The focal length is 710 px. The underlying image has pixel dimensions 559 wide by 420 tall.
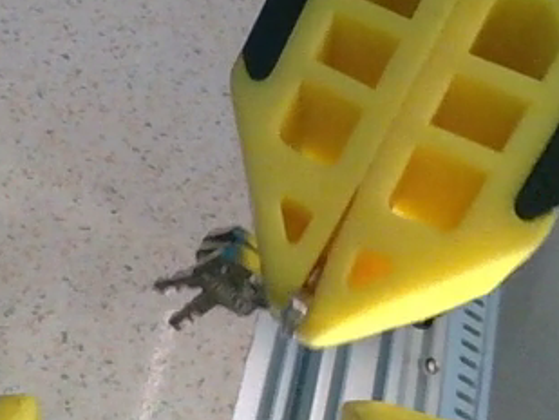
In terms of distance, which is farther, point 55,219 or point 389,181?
point 55,219

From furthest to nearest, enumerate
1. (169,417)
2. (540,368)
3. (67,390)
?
(540,368) > (169,417) > (67,390)

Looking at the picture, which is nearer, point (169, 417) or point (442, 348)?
point (169, 417)

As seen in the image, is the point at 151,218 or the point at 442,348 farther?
the point at 442,348

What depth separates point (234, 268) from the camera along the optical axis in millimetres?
110

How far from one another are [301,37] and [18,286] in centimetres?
25.2

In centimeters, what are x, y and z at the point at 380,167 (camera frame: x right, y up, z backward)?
(1.4, 0.6, -10.2)

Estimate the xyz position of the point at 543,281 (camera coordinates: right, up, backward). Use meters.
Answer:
(0.191, -0.052, -0.551)

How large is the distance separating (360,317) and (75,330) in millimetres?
251

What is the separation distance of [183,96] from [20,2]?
0.105 metres

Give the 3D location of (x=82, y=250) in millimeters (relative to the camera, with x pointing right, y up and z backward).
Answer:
(-97, -20, -340)

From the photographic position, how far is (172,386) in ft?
1.144

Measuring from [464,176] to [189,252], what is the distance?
28.6 cm

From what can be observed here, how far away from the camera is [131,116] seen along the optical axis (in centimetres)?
37.9

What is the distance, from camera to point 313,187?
4.08 inches

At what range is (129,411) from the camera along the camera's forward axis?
0.331 meters

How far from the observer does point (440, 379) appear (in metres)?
0.457

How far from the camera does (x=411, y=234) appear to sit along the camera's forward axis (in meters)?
0.101

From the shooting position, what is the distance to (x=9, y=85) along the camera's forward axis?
0.341m

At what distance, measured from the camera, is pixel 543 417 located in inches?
19.98

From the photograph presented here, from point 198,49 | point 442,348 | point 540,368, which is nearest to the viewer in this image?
point 198,49

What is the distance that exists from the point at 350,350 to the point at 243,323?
0.075 meters

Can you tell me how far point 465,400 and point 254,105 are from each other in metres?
0.401
